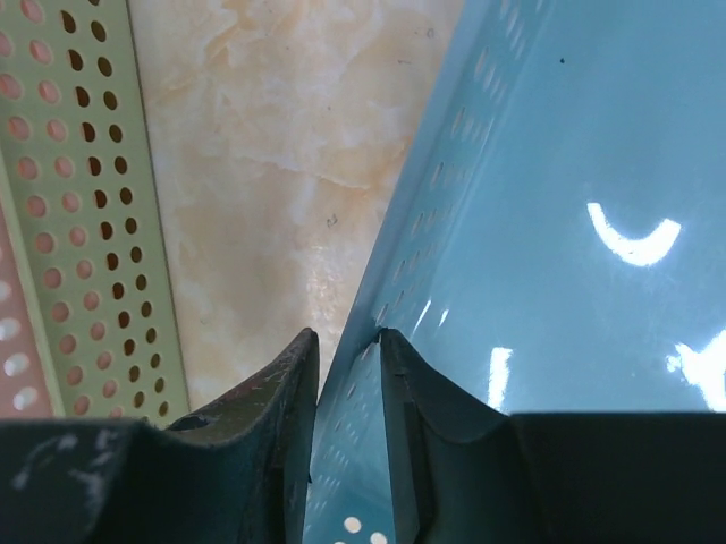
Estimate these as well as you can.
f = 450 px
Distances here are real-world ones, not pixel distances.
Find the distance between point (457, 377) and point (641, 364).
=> 7.6 cm
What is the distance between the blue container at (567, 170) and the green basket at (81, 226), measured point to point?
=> 20.4 cm
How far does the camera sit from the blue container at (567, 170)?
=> 17.2 cm
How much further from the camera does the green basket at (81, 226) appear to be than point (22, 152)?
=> 2.6 cm
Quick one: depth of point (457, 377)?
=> 20.9 cm
